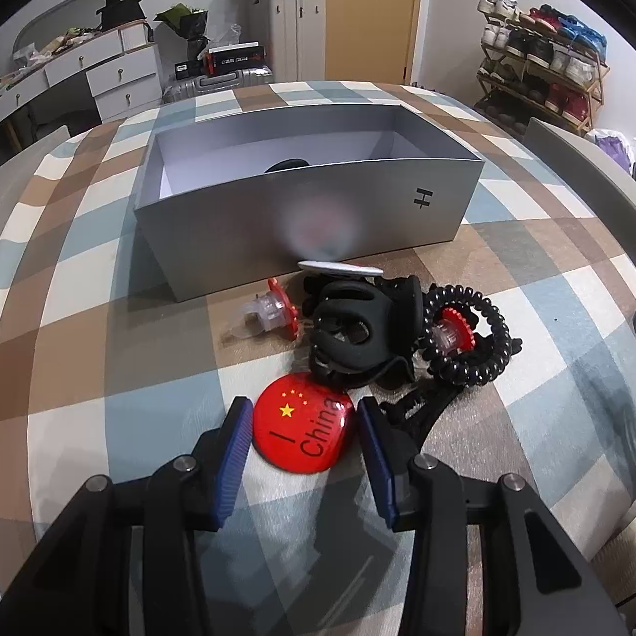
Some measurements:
To get to the round red badge, what vertical direction in the photo does the grey box at (387, 181) need to move in? -> down
Is a finger opening of 8.9 cm too small for the round red badge? -> no
